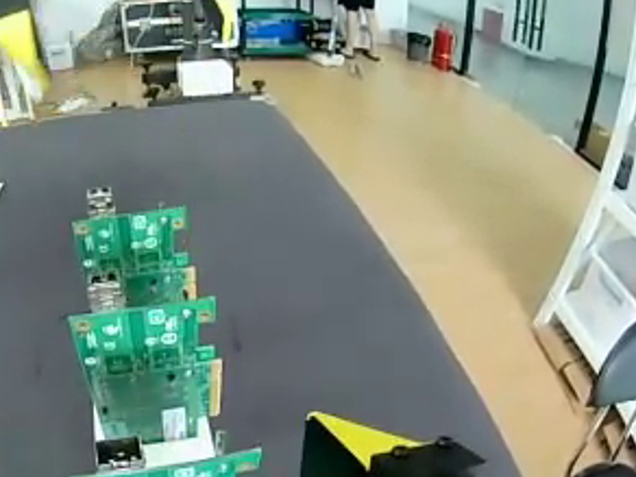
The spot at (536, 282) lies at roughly 1.74 m from the camera.
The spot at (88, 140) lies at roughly 0.63 m from the camera.
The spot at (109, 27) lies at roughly 3.05 m from the camera.
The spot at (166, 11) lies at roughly 2.76 m from the camera.
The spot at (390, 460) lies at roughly 0.08 m from the camera.
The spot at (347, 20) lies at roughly 3.75 m from the camera.
